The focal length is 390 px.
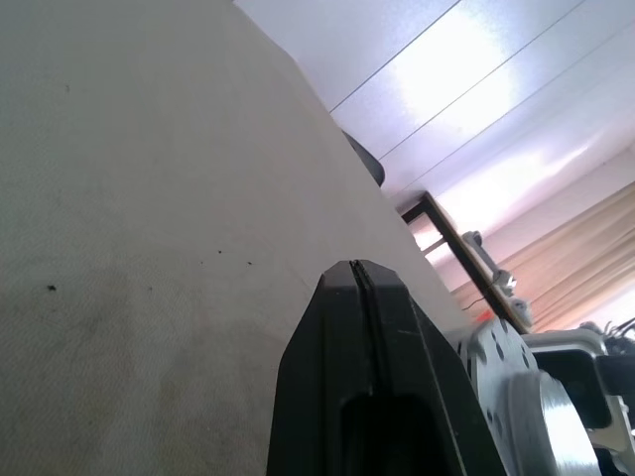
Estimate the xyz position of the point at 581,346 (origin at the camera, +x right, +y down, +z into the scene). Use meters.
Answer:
(0.132, 0.054, 0.192)

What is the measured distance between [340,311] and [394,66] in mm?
949

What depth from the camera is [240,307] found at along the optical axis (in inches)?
5.76

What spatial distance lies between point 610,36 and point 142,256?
1431mm

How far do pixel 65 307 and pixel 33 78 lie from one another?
0.296 ft

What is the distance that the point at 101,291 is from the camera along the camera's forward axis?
4.05 inches

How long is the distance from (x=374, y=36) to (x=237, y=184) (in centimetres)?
73.4

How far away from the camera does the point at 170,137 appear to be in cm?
18.2

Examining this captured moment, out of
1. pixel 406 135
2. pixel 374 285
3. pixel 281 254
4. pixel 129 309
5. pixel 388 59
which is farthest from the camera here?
pixel 406 135

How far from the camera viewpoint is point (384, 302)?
72 mm

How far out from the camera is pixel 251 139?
0.274 m

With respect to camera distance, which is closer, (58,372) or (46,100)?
(58,372)

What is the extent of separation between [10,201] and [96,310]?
3.6 cm

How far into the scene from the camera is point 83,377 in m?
0.089

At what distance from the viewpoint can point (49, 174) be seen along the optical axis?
113 mm

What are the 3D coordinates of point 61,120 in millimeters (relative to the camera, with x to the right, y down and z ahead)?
(-88, -41, 131)

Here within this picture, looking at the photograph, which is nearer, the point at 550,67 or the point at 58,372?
the point at 58,372

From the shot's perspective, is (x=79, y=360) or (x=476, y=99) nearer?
(x=79, y=360)

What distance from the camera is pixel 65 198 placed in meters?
0.112

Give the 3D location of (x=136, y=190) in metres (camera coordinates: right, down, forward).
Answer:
(-0.065, -0.018, 0.139)

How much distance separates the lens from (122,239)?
0.120 metres

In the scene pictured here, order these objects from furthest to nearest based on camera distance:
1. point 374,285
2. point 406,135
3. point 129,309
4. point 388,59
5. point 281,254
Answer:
point 406,135 > point 388,59 > point 281,254 > point 129,309 > point 374,285

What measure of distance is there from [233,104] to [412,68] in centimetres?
78.1
